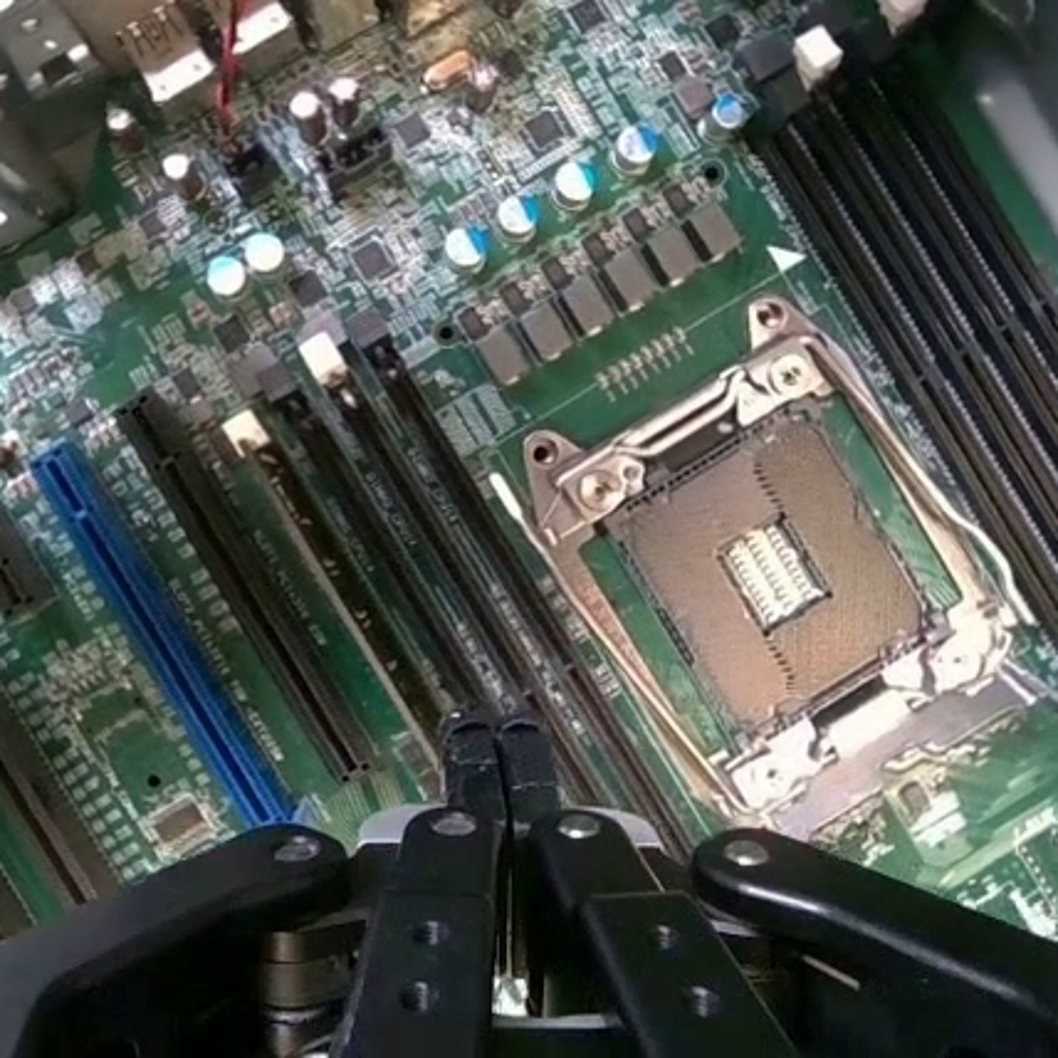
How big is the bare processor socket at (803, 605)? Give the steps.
Real span ~ 8.4 cm
Edge pixels: (666, 404), (894, 739)
Apparent span = sqrt((894 - 666)**2 + (739 - 404)**2) = 405 px
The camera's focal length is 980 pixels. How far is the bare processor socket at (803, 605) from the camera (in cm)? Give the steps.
Depth = focal length * real span / apparent span = 980 * 8.4 / 405 = 20.3 cm
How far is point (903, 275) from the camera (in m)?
0.203
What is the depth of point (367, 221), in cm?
20.7
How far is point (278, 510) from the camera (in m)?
0.204
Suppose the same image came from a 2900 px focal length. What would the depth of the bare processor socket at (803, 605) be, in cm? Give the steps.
Depth = focal length * real span / apparent span = 2900 * 8.4 / 405 = 60.1 cm
